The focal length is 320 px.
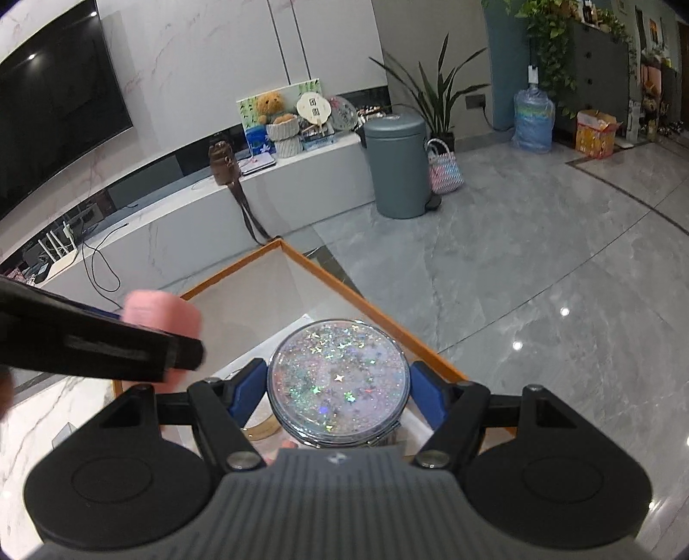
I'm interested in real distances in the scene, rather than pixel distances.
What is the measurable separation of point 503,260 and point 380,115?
847mm

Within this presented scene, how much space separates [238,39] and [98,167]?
32.77 inches

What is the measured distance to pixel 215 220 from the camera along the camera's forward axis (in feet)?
3.984

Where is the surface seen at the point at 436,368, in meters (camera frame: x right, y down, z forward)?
(0.060, 0.048, 0.193)

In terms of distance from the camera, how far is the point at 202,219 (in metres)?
1.188

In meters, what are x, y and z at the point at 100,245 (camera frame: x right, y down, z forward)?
(-1.023, -0.196, 1.091)

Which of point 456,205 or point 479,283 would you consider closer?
point 479,283

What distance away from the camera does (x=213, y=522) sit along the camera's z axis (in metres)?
0.039

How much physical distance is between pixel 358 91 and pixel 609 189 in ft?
4.692

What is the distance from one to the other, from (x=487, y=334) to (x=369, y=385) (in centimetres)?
78.2

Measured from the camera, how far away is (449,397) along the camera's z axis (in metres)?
0.100

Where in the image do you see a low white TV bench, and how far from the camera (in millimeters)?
(181, 224), 1163 millimeters

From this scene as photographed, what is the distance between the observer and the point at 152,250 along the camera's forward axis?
1167 millimetres

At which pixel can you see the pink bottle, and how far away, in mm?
(162, 312), 169 mm

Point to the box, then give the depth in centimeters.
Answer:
(259, 276), 33.1 centimeters

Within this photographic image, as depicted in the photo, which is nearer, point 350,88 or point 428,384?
point 428,384

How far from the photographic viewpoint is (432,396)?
11.0 centimetres

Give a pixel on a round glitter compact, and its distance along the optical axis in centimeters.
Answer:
[338, 381], 13.1 centimeters

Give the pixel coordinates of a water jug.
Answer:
(533,121)

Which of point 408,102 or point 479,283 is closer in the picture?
point 479,283

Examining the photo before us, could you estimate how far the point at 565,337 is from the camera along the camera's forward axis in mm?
729

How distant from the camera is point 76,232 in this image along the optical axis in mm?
1130
